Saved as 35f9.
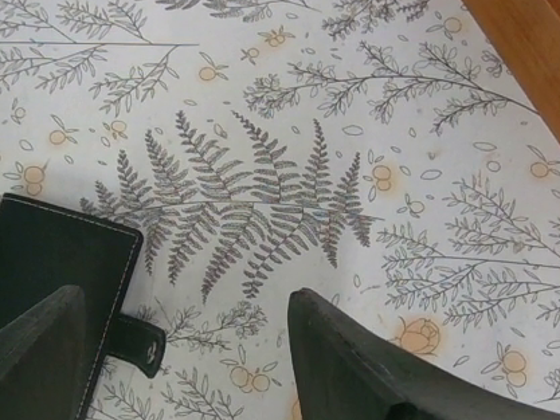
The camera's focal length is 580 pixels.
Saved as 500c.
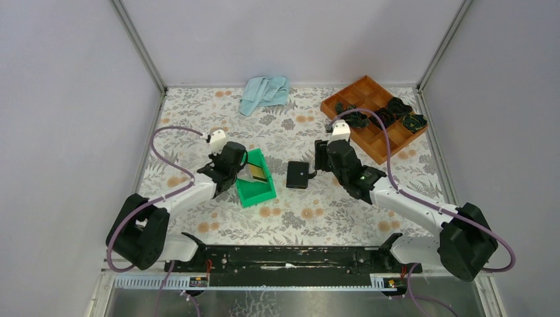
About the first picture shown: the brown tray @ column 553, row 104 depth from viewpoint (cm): 31.0
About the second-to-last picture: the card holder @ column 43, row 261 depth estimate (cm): 26.5
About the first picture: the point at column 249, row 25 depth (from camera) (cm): 32.6
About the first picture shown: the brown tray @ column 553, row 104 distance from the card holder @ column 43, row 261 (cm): 26.2
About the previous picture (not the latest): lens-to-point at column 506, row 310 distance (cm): 29.7
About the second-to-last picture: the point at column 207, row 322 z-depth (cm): 28.3
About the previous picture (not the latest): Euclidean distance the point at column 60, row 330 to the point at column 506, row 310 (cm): 23.9
